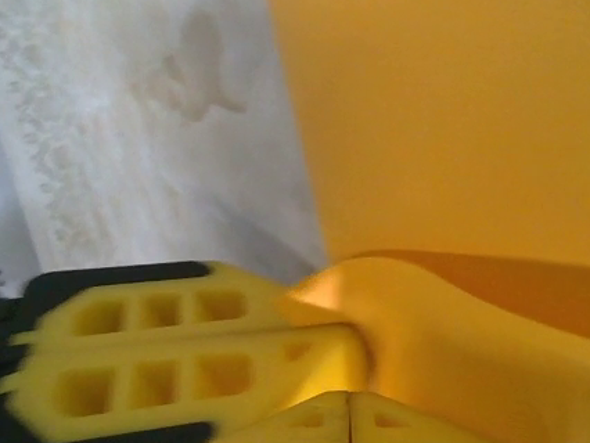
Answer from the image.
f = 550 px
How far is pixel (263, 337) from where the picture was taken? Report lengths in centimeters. 10.6 cm
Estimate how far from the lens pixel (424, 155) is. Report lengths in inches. 3.4 in
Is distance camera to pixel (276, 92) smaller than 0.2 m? Yes
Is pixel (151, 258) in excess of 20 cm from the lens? Yes
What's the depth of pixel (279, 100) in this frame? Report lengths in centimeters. 11.9 cm
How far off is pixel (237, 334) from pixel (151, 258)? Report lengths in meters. 0.143 m
